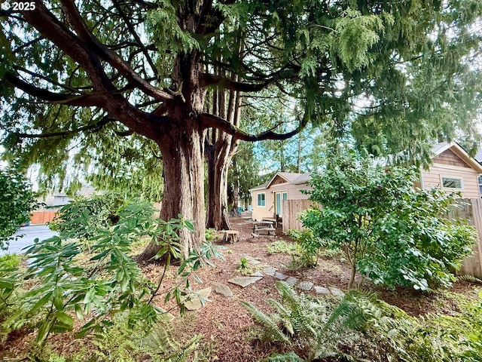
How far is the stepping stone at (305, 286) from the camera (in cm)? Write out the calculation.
Edge pixels: (297, 285), (313, 287)
Physical size ~ 26.2 cm
Size in the image = sqrt((313 - 297)**2 + (287 - 285)**2) = 16 px
Focal length ~ 200 px
Distance from the camera = focal length * physical size / size in the image = 200 * 26.2 / 16 = 327.5 cm
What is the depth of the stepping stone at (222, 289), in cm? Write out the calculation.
Edge pixels: (211, 284), (232, 292)
Physical size ~ 33.9 cm
Size in the image = sqrt((232 - 211)**2 + (292 - 284)**2) = 22 px
Distance from the camera = focal length * physical size / size in the image = 200 * 33.9 / 22 = 308.2 cm
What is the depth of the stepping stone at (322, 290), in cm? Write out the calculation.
Edge pixels: (314, 289), (329, 290)
Physical size ~ 22.9 cm
Size in the image = sqrt((329 - 314)**2 + (290 - 289)**2) = 15 px
Distance from the camera = focal length * physical size / size in the image = 200 * 22.9 / 15 = 305.3 cm
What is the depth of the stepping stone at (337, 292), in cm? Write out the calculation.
Edge pixels: (329, 290), (344, 293)
Physical size ~ 23.2 cm
Size in the image = sqrt((344 - 329)**2 + (293 - 290)**2) = 15 px
Distance from the camera = focal length * physical size / size in the image = 200 * 23.2 / 15 = 309.3 cm
